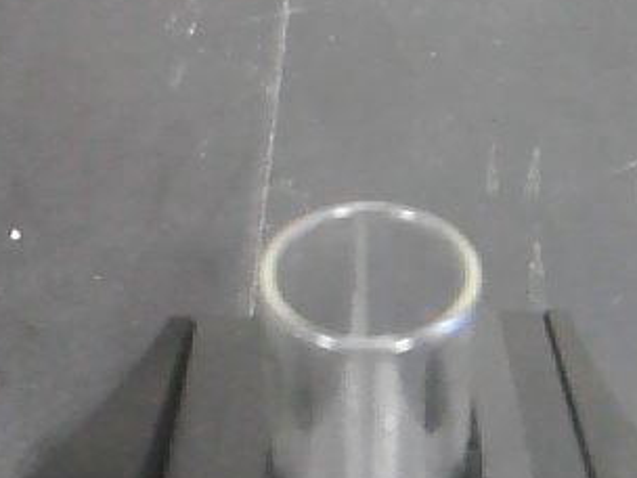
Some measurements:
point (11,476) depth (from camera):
24.1 centimeters
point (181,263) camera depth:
25.8 centimeters
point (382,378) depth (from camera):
8.5 centimeters
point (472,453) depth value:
9.4 centimeters
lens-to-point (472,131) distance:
26.9 centimeters
